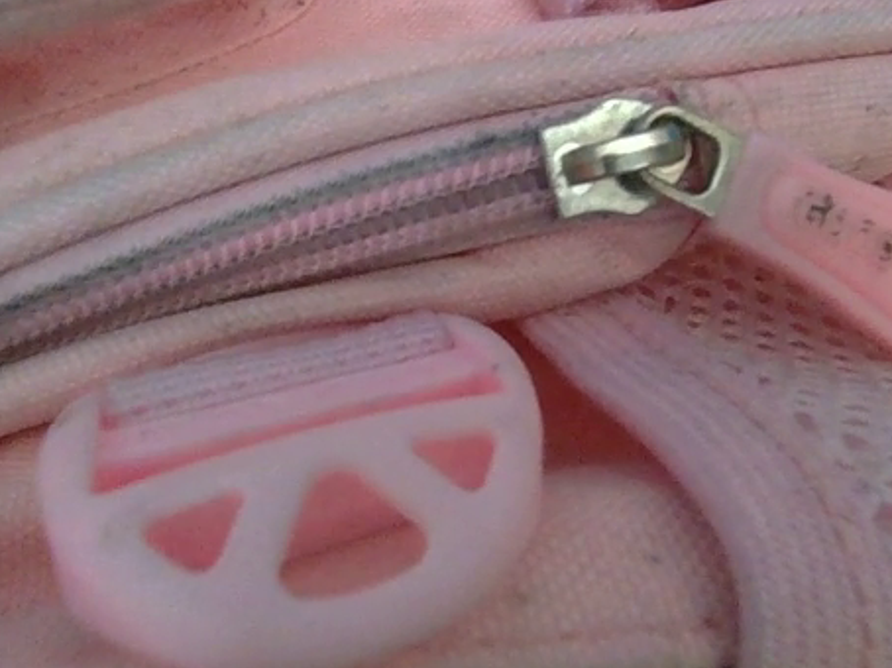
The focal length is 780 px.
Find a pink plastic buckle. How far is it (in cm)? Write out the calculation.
Position in the image: (297, 492)
Opposite edges: (52, 552), (540, 461)
Span in pixels = √((540 − 52)² + (552 − 461)²) = 496 px
Actual span ≈ 3.4 cm
Depth = focal length × actual span / span in pixels = 780 × 3.4 / 496 = 5.3 cm
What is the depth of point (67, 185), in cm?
6.6
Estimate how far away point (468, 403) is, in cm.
6.1
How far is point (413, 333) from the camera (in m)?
0.068
